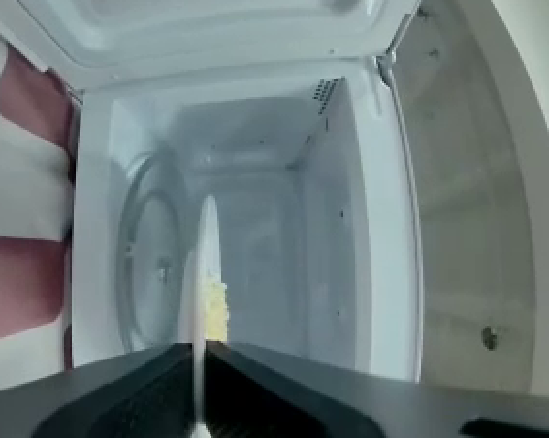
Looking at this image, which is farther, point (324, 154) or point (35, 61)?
point (324, 154)

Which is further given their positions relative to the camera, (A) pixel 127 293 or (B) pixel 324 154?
(B) pixel 324 154

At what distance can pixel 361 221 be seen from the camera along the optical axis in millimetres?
200

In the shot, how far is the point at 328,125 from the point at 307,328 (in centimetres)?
29.0

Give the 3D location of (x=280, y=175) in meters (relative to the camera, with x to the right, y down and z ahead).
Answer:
(0.010, -0.066, 0.450)

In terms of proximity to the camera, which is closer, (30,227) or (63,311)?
(30,227)

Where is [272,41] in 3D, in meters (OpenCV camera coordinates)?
(0.004, -0.110, 0.167)

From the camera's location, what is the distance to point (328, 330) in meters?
0.357

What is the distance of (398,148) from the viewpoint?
19.7 centimetres

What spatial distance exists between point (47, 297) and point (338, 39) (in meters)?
0.267

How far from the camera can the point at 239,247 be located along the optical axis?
0.445 m

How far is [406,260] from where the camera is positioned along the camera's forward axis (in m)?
0.190

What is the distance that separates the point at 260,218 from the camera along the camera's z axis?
1.479 feet

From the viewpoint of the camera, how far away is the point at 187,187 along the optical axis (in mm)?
433

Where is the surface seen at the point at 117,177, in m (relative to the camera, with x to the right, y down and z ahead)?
(-0.117, -0.031, 0.197)

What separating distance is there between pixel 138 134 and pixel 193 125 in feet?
0.254

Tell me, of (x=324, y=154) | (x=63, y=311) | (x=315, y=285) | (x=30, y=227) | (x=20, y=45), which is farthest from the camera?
(x=315, y=285)

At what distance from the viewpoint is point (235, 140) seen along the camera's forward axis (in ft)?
1.200

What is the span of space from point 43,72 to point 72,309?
180 mm

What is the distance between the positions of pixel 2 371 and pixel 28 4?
0.713ft

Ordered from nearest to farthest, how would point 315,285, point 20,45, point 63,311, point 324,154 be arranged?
point 20,45, point 63,311, point 324,154, point 315,285

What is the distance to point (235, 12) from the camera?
14.3cm

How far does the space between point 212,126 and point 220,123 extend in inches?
0.49
